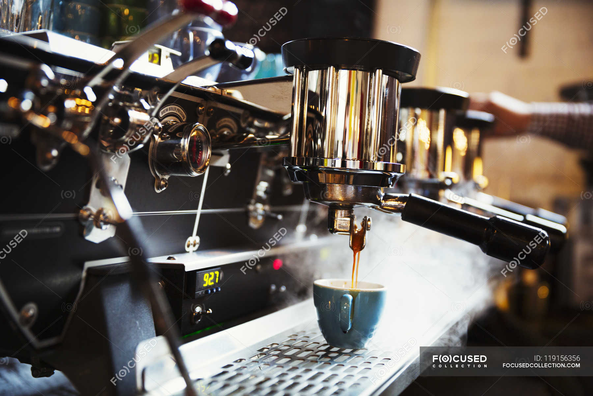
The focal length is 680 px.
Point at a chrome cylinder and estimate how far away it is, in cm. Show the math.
Pixel: (344, 120)
Edges: (293, 95), (395, 144)
Apparent span = sqrt((395 - 293)**2 + (144 - 95)**2) = 113 px
Physical span ~ 9.7 cm
Depth = focal length * physical span / apparent span = 680 * 9.7 / 113 = 58.4 cm
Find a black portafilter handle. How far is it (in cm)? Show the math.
Pixel: (481, 231)
Edges: (404, 206), (546, 252)
Apparent span = sqrt((546 - 404)**2 + (252 - 206)**2) = 149 px
Physical span ~ 12.6 cm
Depth = focal length * physical span / apparent span = 680 * 12.6 / 149 = 57.5 cm
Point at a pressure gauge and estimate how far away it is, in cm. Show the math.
Pixel: (179, 152)
Edges: (154, 176), (205, 127)
Apparent span = sqrt((205 - 154)**2 + (176 - 127)**2) = 71 px
Physical span ~ 6.2 cm
Depth = focal length * physical span / apparent span = 680 * 6.2 / 71 = 59.4 cm
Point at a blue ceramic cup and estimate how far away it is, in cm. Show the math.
Pixel: (348, 311)
Edges: (313, 282), (374, 332)
Apparent span = sqrt((374 - 313)**2 + (332 - 282)**2) = 79 px
Physical span ~ 7.5 cm
Depth = focal length * physical span / apparent span = 680 * 7.5 / 79 = 64.6 cm
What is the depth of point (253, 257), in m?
0.75
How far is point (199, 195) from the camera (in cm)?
68.8
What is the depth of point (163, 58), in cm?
64.7
